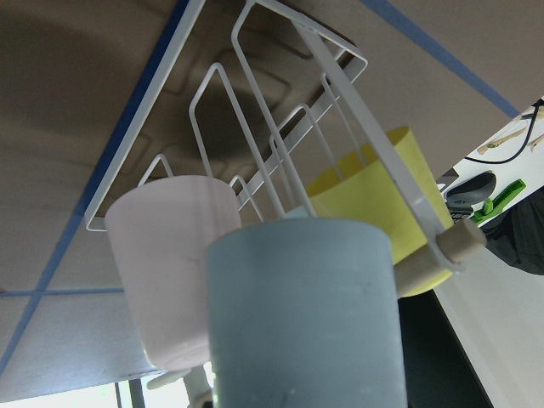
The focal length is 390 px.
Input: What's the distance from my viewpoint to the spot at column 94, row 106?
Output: approximately 25.0 centimeters
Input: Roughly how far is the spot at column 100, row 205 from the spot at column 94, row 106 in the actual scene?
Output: approximately 10.4 centimeters
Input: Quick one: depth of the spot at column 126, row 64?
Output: approximately 23.4 centimeters
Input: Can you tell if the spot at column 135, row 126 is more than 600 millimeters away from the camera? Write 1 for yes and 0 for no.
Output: 0
